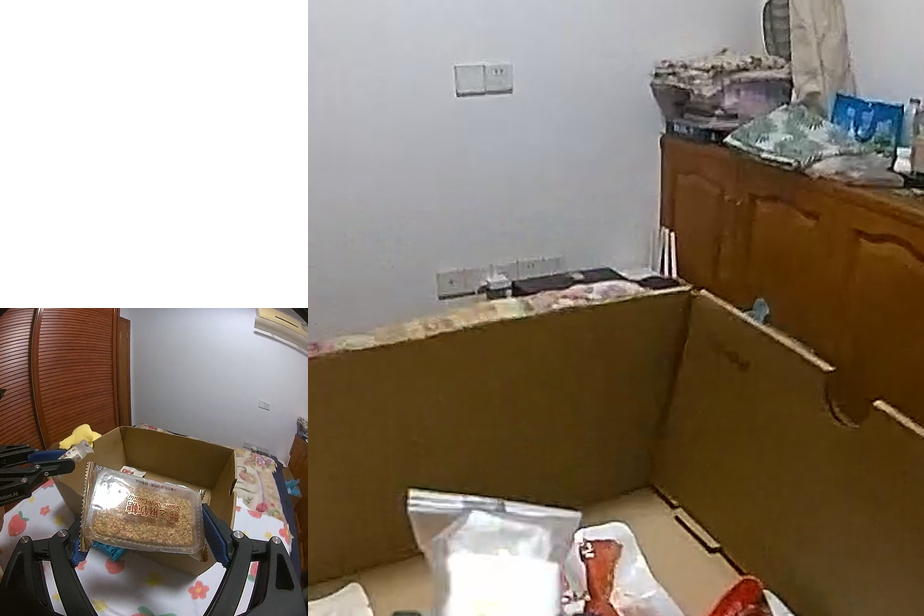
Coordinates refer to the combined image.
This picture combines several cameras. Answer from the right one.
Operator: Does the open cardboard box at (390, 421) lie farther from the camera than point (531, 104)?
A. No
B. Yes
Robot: A
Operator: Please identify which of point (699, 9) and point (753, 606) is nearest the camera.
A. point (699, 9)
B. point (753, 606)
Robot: B
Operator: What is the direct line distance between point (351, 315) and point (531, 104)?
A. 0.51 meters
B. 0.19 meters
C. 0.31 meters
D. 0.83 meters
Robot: D
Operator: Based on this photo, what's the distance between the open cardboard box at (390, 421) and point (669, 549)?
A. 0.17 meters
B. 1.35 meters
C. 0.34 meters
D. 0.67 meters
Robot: A
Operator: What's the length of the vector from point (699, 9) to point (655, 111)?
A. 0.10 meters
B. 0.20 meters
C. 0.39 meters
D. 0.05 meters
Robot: C
